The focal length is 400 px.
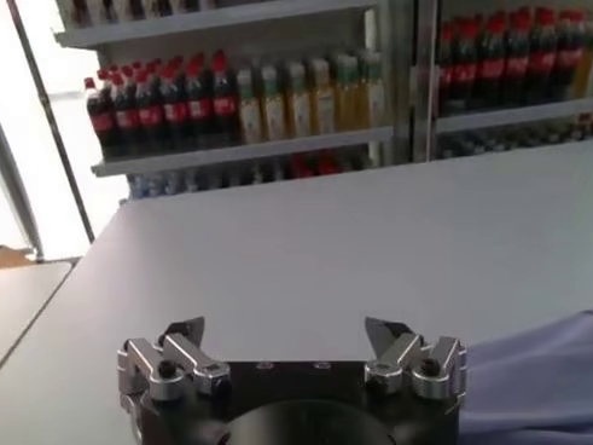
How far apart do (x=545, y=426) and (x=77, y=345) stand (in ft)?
1.221

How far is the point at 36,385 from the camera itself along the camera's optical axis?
0.315 metres

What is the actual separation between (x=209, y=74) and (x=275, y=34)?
369 millimetres

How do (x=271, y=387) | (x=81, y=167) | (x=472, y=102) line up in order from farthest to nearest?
(x=81, y=167) → (x=472, y=102) → (x=271, y=387)

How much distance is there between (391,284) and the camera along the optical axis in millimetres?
404

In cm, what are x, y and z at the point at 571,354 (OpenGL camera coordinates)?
(19.6, -9.5, -30.0)

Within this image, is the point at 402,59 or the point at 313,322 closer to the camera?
the point at 313,322

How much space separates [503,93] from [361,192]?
840 mm

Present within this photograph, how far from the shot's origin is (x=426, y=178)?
637 mm

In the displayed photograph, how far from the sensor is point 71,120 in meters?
1.586

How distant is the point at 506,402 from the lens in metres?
0.276

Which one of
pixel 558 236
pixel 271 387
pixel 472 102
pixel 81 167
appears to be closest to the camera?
pixel 271 387

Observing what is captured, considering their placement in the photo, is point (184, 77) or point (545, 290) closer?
point (545, 290)

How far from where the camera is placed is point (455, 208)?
54.0 centimetres

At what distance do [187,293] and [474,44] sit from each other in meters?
1.092

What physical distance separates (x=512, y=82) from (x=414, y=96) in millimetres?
337

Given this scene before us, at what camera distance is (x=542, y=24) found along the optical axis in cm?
115.0

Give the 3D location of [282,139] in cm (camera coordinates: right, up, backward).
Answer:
(-4.5, 24.0, -116.4)

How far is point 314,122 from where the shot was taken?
1171 millimetres

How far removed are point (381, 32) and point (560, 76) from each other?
0.522 meters

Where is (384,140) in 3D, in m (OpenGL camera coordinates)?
(0.255, 0.238, -1.200)

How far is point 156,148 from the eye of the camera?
1144 millimetres

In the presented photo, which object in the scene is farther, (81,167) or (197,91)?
(81,167)
